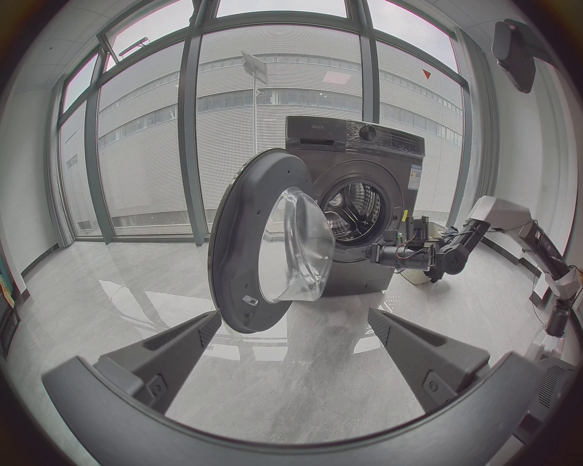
For this image, determine the depth of the surface at (x=244, y=322). (in m)
Answer: 0.256
I need to know which is nearer the camera, the surface at (x=207, y=114) or the surface at (x=236, y=254).
Answer: surface at (x=236, y=254)
Check which of the surface at (x=162, y=141) and the surface at (x=213, y=294) is farther from the camera.
Answer: surface at (x=162, y=141)
Find the depth of the surface at (x=433, y=200). (in m)
Answer: 1.436
Report the depth value at the surface at (x=236, y=356). (in m)
Answer: 0.508
